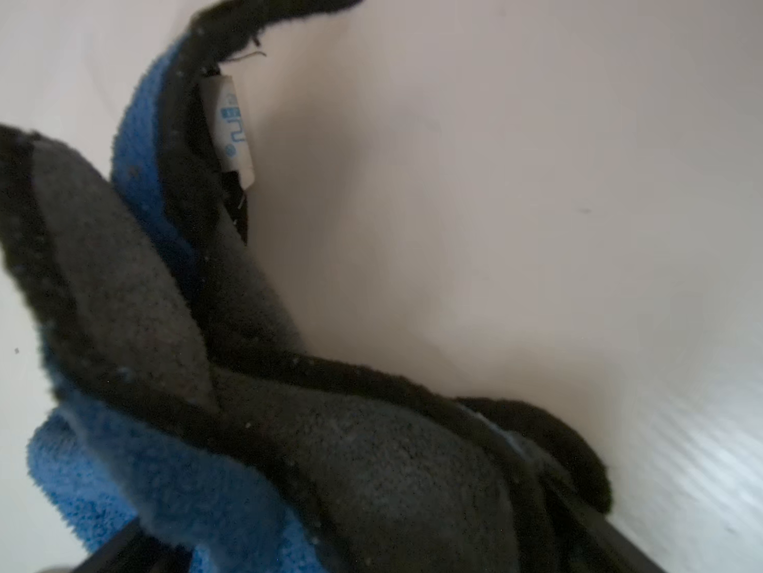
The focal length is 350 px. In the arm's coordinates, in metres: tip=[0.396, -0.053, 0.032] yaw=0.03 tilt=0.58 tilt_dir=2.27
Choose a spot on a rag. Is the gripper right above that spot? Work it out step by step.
Rag: at (194, 498)
Spot straight below the gripper: (396, 458)
Offset right in the image ≈ -0.012 m
Offset up in the image ≈ 0.021 m (measured parallel to the ground, though from here the point appears below the landing spot)
Image right, in the arm's axes = (cos(yaw), sin(yaw)) = (cos(0.03), sin(0.03)) = (1.000, 0.030)
Image up, in the arm's axes = (-sin(yaw), cos(yaw)) = (-0.030, 1.000)
Move = offset right * image right + offset up * image up = -0.012 * (1.000, 0.030) + 0.021 * (-0.030, 1.000) = (-0.013, 0.021) m
Goal = tip + move = (0.396, -0.053) + (-0.013, 0.021) = (0.383, -0.032) m
Distance to move = sqrt((-0.013)^2 + 0.021^2) = 0.025 m
Lined up (within 0.02 m)? 0.025 >= 0.02, so no
